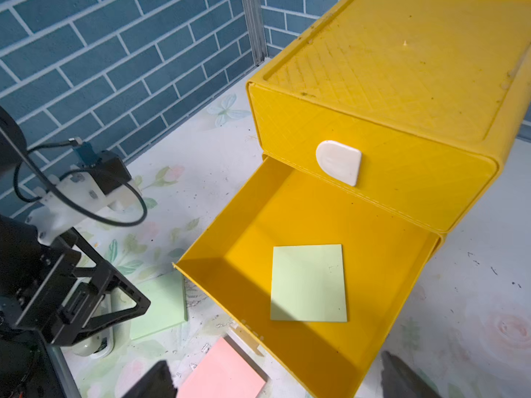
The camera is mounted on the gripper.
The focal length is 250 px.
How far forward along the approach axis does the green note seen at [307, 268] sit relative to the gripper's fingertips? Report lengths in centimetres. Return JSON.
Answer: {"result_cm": 16.1}
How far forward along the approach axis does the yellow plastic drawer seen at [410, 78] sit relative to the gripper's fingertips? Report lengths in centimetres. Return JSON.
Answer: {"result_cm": 14.7}
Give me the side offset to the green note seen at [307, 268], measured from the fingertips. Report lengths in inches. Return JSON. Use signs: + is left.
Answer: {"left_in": -1.5}
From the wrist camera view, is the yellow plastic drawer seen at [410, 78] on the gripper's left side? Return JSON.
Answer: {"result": false}
